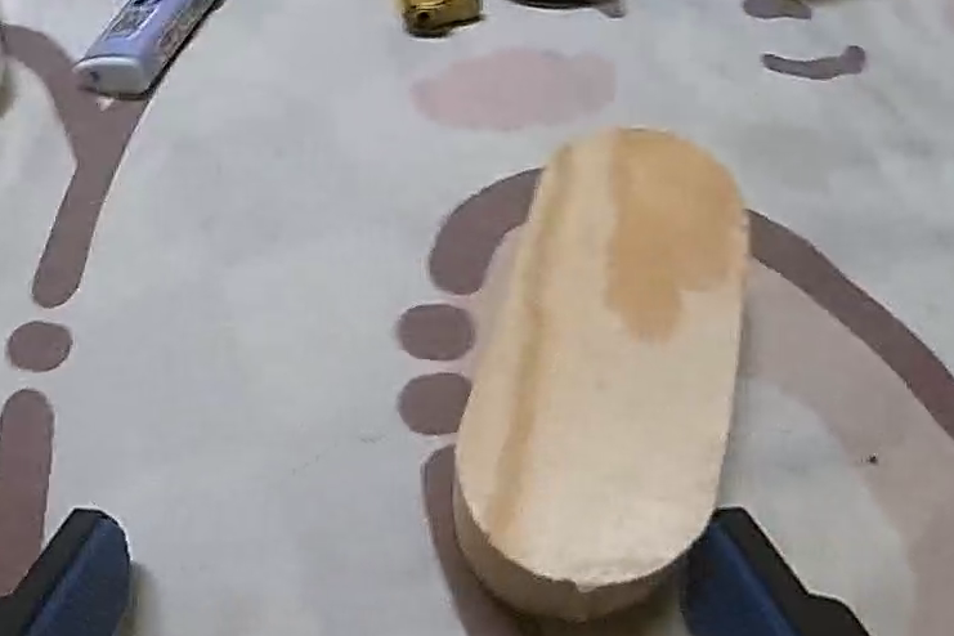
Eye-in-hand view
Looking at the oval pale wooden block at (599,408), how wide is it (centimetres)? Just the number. 3.8
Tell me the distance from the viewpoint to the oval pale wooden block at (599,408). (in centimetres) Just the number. 10.9
